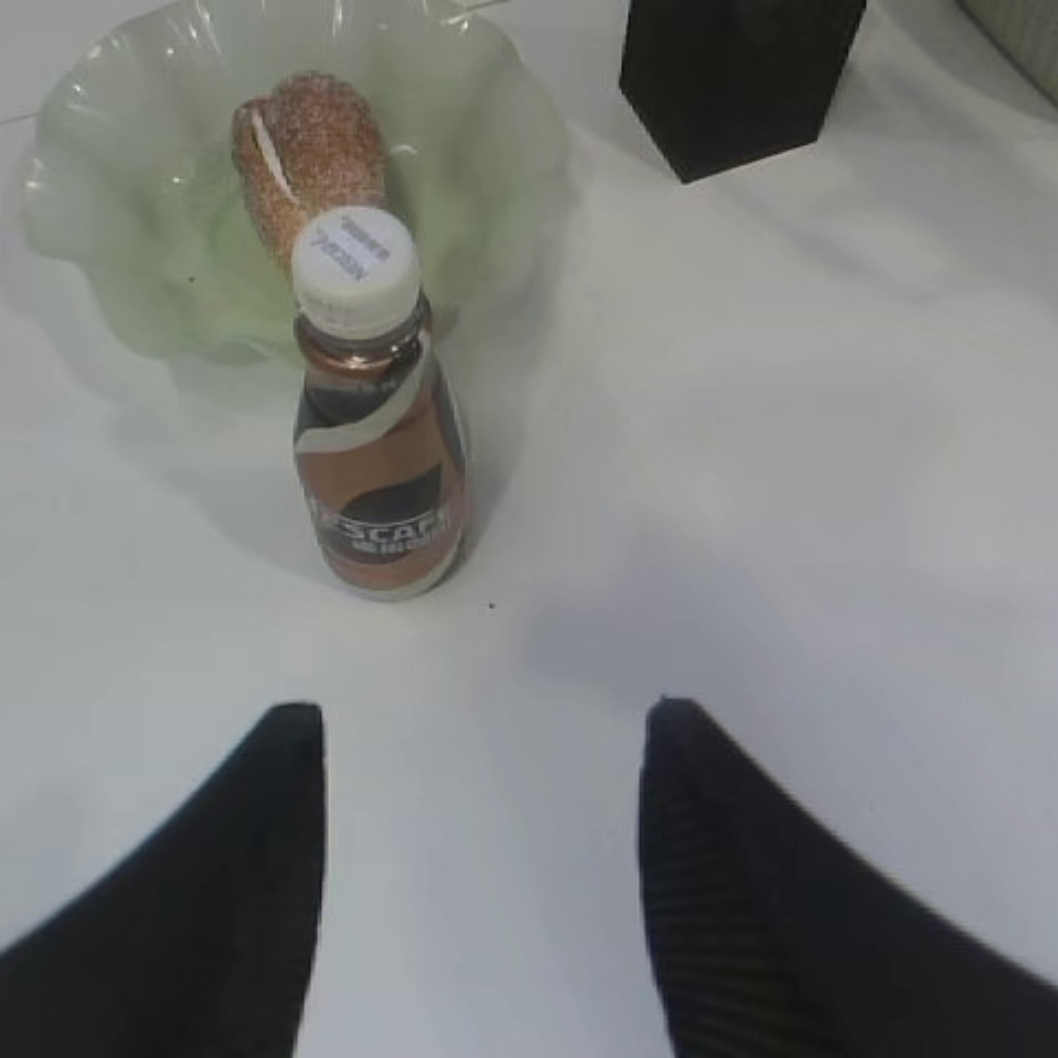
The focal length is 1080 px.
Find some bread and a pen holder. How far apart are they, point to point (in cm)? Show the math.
Bread: pixel (307, 144), depth ≈ 42.3 cm
Pen holder: pixel (728, 82), depth ≈ 45.3 cm
Difference across the image ≈ 17.4 cm
Depth difference = 45.3 − 42.3 = 3.0 cm
Total distance = √(difference across the image² + depth difference²) = √(17.4² + 3.0²) = 17.7 cm
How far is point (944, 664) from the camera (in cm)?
38.3
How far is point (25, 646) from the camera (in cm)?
39.2
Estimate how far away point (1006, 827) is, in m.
0.356
